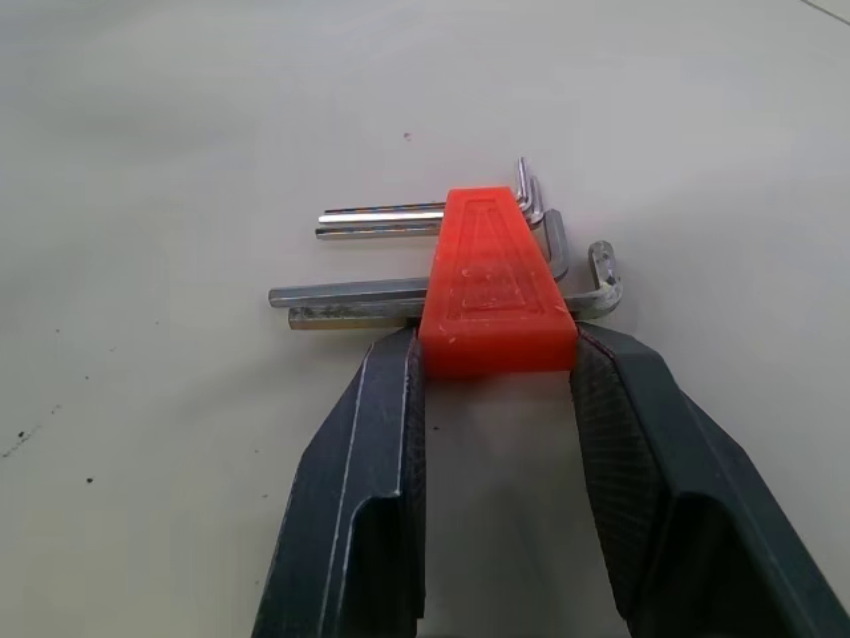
Does the hex key holder at (x=498, y=286) fit in 4 cm of space side to side? Yes or no? yes
